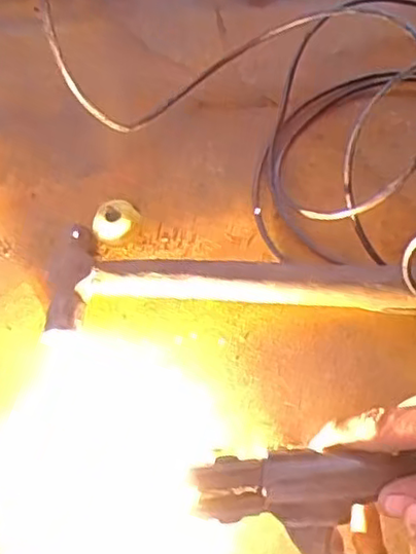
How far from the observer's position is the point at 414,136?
515 millimetres

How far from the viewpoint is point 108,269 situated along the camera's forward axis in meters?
0.47

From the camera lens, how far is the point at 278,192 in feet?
1.65

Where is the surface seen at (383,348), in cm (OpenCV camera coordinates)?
(11.7, 4.8, 44.9)

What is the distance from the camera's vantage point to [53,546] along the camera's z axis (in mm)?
420

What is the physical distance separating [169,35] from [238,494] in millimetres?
398

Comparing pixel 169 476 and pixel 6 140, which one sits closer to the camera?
pixel 169 476

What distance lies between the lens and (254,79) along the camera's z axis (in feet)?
1.79

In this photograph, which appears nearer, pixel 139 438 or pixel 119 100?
pixel 139 438

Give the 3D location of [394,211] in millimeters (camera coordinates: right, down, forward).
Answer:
(138, -49, 490)

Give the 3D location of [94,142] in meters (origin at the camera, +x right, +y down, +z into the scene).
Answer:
(-0.091, -0.108, 0.536)

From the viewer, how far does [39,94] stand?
1.811 ft

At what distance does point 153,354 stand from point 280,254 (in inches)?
4.49

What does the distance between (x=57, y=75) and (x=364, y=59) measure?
0.837 ft

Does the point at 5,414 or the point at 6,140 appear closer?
the point at 5,414

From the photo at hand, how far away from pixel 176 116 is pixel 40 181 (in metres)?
0.12

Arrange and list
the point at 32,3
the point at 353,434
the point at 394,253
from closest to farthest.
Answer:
the point at 353,434, the point at 394,253, the point at 32,3

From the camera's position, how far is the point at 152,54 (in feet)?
1.86

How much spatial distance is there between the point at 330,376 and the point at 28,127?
311 millimetres

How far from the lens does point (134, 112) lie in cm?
53.8

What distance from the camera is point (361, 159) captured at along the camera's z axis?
51.4 centimetres

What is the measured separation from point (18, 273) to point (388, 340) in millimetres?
268

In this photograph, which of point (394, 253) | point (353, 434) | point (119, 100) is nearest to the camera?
point (353, 434)
